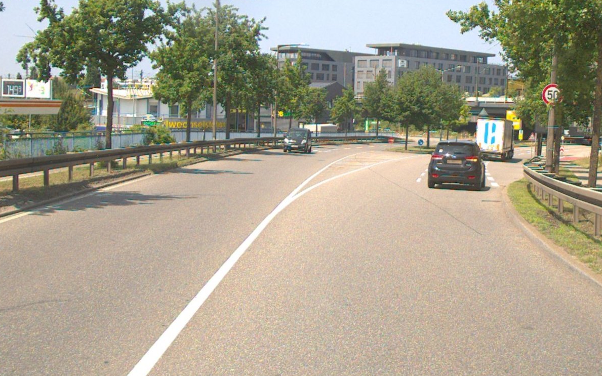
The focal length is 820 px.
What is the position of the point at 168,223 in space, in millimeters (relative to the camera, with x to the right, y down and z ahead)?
(-2244, 567, 14087)

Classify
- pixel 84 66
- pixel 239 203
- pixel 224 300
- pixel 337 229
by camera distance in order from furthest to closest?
pixel 84 66, pixel 239 203, pixel 337 229, pixel 224 300

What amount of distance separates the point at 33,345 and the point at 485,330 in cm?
347

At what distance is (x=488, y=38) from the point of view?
92.5 feet

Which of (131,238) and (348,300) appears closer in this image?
(348,300)

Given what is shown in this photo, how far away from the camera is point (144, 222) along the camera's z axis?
1398 centimetres

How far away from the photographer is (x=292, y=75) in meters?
78.1

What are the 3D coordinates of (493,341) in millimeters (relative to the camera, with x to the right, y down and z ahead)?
(1487, 1131, 6303)

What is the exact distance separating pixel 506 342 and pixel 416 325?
77 centimetres

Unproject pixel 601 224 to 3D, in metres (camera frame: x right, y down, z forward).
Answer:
(4.68, 0.55, 12.53)

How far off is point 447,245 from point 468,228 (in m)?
2.48

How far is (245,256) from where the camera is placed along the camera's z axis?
1043 cm

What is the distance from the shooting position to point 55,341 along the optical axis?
6246 mm

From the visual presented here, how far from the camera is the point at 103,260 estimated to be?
32.7ft

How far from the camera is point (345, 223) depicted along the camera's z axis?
14.5 metres

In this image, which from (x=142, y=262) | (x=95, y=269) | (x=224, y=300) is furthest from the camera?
(x=142, y=262)

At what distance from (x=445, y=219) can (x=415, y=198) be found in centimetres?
569

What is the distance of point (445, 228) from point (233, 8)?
4148cm

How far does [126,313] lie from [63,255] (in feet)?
11.6

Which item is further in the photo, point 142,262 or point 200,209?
point 200,209

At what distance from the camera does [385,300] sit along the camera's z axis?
7.87 metres

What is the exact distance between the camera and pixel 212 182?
24.6m

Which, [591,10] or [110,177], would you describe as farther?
[110,177]
